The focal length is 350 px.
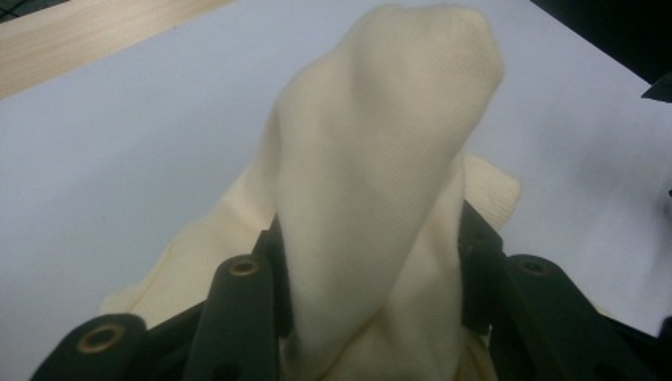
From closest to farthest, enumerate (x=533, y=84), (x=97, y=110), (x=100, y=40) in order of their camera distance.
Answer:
1. (x=97, y=110)
2. (x=100, y=40)
3. (x=533, y=84)

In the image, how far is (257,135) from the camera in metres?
0.289

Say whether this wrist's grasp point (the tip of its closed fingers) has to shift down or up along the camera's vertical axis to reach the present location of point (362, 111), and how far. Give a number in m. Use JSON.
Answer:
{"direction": "up", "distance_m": 0.026}

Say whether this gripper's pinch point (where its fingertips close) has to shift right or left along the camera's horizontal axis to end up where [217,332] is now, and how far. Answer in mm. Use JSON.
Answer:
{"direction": "left", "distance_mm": 28}

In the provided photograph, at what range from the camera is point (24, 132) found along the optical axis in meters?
0.252

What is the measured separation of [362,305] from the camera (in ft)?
0.265

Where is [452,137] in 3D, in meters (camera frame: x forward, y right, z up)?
(0.078, 0.026, 0.012)

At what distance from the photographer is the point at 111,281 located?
223mm

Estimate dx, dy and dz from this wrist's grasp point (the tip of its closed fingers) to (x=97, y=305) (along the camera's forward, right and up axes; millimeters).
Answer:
(102, -161, -65)

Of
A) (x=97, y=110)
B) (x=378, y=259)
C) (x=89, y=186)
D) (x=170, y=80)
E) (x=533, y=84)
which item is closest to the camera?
(x=378, y=259)

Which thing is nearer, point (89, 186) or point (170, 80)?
point (89, 186)

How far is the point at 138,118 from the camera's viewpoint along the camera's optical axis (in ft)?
0.902

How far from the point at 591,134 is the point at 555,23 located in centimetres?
17.4

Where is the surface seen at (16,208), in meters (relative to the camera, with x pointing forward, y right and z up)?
(0.230, -0.215, -0.012)

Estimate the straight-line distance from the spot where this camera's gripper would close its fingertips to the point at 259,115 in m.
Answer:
0.213

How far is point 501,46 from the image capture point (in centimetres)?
40.4

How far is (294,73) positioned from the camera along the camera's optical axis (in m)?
0.325

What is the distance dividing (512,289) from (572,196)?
332mm

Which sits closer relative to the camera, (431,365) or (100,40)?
(431,365)

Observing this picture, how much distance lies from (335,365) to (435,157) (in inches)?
2.27

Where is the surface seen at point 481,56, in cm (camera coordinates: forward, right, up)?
(7.6, 3.2, 3.0)

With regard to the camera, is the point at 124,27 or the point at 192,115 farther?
the point at 124,27

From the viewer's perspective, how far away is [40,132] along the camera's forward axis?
0.254 meters

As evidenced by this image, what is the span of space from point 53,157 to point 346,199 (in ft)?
0.881

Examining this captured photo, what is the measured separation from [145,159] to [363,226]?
9.45 inches

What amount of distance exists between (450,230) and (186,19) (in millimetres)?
373

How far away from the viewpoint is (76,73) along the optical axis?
28.0cm
